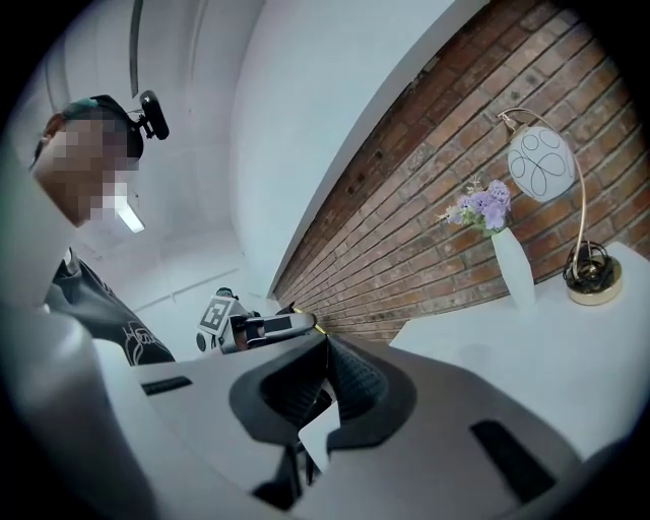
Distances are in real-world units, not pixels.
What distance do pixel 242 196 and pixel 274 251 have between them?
907 mm

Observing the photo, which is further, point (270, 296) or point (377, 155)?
point (270, 296)

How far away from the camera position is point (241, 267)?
8.581 feet

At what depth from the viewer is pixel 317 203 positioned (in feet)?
2.359

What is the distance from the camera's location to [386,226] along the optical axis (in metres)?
0.577

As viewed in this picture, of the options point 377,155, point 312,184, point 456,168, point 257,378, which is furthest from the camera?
point 312,184

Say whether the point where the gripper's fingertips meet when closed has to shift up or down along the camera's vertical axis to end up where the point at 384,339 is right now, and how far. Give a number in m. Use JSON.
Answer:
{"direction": "down", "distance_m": 0.408}

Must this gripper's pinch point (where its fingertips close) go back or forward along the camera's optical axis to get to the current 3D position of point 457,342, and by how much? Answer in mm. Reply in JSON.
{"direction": "forward", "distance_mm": 217}

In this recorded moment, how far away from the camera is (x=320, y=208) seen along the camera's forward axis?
845mm

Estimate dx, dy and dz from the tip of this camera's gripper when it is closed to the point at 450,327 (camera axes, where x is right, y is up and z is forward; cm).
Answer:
(41.4, -17.1, 29.2)

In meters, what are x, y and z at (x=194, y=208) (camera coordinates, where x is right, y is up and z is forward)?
(-2.152, 0.831, 1.979)

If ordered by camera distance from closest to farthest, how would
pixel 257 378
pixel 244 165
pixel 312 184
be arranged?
pixel 257 378
pixel 312 184
pixel 244 165

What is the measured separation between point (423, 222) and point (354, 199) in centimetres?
30.8

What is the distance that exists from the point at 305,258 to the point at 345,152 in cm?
83.6

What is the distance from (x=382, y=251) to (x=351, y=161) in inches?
15.87

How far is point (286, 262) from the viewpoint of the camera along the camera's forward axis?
4.452 feet

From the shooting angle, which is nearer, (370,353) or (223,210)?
(370,353)

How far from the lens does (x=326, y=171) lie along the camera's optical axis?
525 mm

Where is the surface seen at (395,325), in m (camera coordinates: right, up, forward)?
(0.346, -0.331, 0.696)

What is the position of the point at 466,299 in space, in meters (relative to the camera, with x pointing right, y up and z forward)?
(0.475, -0.134, 0.405)

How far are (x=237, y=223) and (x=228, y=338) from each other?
2.654 metres

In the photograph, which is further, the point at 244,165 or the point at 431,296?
the point at 244,165

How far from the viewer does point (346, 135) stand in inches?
15.89

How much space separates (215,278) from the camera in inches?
91.94

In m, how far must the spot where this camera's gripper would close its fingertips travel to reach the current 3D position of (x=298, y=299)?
1.630

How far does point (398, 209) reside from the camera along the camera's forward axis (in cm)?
51.2

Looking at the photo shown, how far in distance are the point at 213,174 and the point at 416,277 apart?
257.2cm
